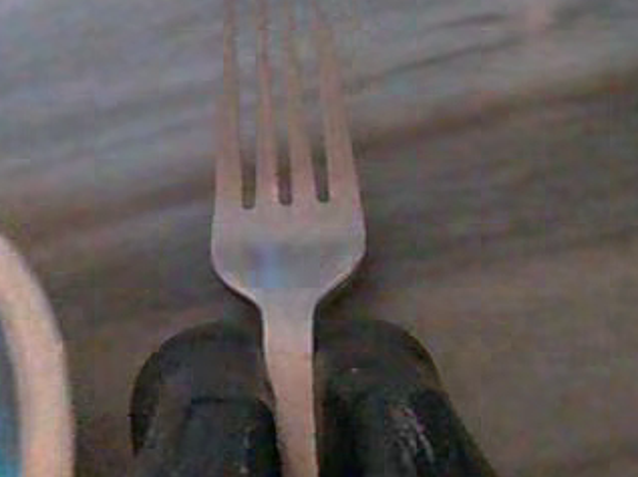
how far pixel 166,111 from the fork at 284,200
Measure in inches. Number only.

1.6

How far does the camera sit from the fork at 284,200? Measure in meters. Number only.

0.138

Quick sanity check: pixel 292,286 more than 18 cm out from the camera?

no

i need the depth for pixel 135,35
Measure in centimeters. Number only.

19.2

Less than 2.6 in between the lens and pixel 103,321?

no

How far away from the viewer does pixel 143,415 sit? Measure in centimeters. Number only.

8.4

